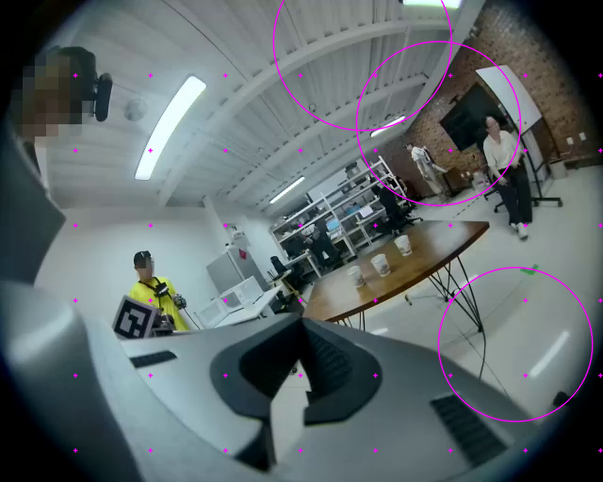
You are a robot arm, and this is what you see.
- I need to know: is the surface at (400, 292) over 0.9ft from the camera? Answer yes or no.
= yes
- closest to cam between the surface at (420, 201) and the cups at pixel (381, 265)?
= cups at pixel (381, 265)
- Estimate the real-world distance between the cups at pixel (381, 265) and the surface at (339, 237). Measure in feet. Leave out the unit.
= 8.0
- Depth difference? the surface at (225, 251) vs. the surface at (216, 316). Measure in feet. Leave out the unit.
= 1.8
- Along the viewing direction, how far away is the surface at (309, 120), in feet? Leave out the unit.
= 7.4
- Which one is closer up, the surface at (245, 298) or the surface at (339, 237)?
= surface at (245, 298)
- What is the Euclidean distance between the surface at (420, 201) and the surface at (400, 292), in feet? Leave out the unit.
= 18.9
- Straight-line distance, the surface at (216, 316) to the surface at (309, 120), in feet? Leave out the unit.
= 11.2
